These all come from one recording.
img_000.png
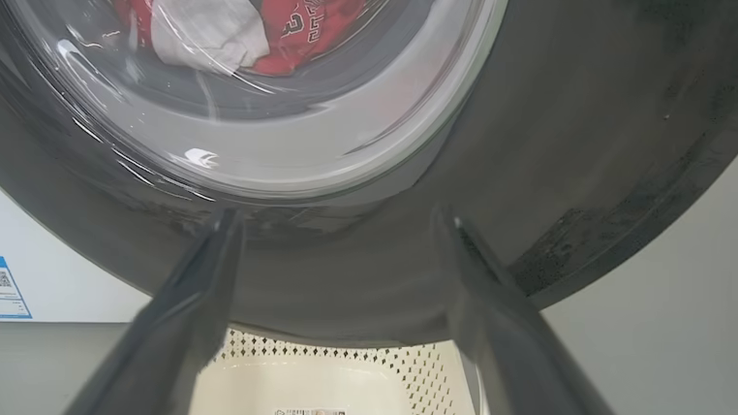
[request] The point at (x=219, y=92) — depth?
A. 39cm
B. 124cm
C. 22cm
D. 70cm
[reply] A. 39cm
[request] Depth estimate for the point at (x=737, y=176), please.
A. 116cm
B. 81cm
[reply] A. 116cm
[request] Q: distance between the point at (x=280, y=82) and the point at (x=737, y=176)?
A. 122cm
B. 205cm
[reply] A. 122cm
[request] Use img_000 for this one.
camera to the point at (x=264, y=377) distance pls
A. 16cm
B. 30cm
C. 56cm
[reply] C. 56cm
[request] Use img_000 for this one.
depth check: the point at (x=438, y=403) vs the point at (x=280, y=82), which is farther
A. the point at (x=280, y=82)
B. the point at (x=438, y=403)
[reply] B. the point at (x=438, y=403)
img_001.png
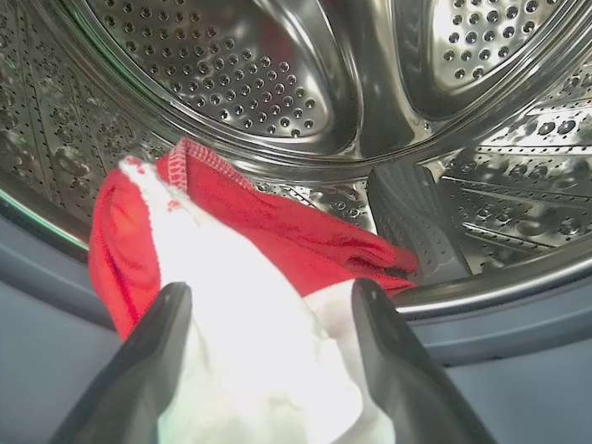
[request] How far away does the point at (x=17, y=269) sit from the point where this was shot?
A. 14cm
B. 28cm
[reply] A. 14cm
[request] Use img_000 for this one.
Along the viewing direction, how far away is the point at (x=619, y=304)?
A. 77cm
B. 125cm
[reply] A. 77cm
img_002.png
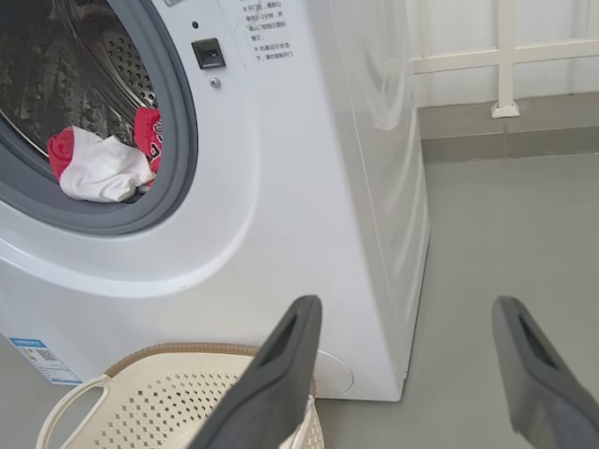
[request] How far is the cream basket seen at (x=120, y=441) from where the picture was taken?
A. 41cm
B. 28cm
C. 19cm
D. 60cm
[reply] D. 60cm
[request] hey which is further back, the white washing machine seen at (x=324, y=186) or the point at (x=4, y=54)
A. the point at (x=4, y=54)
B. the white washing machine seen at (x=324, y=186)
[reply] A. the point at (x=4, y=54)
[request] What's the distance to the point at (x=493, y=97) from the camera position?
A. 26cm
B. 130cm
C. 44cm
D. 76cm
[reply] B. 130cm
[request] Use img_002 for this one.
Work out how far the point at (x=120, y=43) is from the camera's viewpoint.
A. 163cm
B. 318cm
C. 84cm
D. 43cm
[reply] C. 84cm
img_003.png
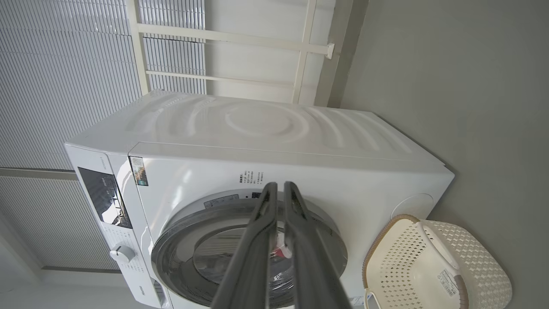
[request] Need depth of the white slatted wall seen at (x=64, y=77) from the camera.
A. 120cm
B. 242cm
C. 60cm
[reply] A. 120cm
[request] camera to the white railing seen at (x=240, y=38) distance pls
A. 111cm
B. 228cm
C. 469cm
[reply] A. 111cm
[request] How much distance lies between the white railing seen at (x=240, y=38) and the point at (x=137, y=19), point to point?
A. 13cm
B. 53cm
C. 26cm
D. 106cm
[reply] B. 53cm
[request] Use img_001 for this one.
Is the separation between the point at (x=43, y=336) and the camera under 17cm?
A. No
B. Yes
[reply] B. Yes
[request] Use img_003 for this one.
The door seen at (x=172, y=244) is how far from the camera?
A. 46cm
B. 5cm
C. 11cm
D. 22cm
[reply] A. 46cm
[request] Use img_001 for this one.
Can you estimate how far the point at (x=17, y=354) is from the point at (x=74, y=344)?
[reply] 2cm
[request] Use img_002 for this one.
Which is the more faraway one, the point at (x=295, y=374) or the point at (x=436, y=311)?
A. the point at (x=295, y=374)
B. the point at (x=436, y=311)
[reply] B. the point at (x=436, y=311)
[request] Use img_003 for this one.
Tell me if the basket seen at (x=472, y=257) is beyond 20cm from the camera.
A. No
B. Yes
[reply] B. Yes
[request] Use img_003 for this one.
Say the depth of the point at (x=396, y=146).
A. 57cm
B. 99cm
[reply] A. 57cm
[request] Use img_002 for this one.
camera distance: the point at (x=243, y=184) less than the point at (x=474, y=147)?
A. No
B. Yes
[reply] B. Yes
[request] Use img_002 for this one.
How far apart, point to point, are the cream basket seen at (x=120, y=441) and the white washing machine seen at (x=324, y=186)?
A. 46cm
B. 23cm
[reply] A. 46cm
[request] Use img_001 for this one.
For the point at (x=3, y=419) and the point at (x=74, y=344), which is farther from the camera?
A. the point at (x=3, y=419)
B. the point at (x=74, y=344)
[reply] B. the point at (x=74, y=344)
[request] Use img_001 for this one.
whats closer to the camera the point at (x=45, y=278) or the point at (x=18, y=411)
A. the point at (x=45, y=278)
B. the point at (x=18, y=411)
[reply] B. the point at (x=18, y=411)
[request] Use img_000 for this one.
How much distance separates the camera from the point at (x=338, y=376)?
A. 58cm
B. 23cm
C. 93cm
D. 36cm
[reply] A. 58cm
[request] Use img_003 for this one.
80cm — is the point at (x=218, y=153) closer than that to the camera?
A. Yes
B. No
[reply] A. Yes
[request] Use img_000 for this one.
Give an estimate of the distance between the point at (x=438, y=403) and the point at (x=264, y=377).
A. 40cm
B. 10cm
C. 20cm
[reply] C. 20cm
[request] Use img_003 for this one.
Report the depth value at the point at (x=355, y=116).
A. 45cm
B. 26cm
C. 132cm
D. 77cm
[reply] D. 77cm
